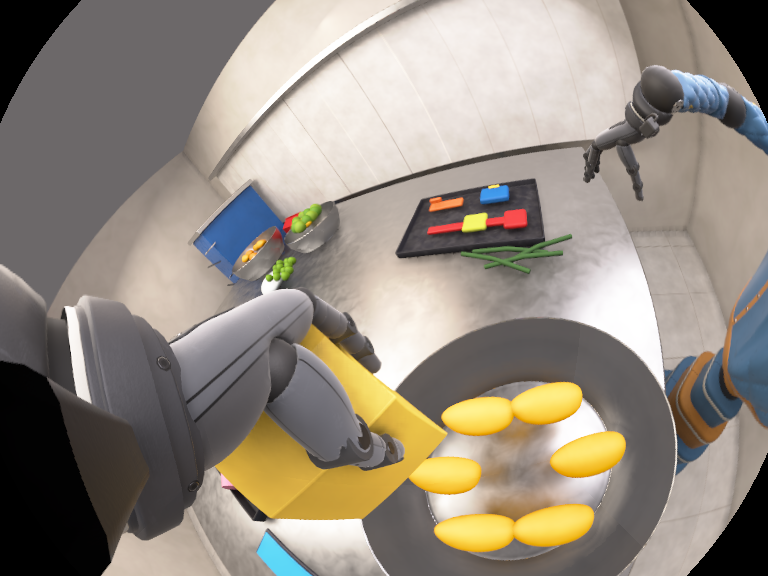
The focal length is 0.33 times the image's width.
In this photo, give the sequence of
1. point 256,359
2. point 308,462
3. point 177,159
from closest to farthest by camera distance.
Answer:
point 256,359
point 308,462
point 177,159

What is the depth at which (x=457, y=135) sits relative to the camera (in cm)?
130.2

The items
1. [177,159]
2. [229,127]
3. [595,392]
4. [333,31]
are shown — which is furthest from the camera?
[177,159]

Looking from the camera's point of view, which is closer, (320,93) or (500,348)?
(500,348)

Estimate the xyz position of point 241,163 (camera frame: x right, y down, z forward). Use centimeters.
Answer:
(-148.7, -129.9, 211.3)

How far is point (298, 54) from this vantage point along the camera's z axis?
3.885 feet

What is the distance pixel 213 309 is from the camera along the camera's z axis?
114.62 inches

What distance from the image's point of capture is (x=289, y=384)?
75mm

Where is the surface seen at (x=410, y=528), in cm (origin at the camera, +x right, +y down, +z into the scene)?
(5.3, 47.9, 33.7)

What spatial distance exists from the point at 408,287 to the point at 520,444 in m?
0.647

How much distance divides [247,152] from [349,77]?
53.77 inches

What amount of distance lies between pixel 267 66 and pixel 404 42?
1.178m

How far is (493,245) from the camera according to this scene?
809 millimetres

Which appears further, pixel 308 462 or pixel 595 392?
pixel 595 392

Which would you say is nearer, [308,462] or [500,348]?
[308,462]

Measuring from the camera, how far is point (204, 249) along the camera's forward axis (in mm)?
2123

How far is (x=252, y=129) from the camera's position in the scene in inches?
67.05

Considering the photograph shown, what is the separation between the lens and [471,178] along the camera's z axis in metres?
1.228

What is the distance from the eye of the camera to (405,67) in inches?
41.06

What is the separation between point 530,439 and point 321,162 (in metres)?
2.134

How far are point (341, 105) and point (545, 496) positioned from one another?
6.734 ft

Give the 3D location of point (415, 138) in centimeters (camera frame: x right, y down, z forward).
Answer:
(20.4, -96.7, 142.4)

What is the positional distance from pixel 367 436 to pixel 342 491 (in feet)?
0.271
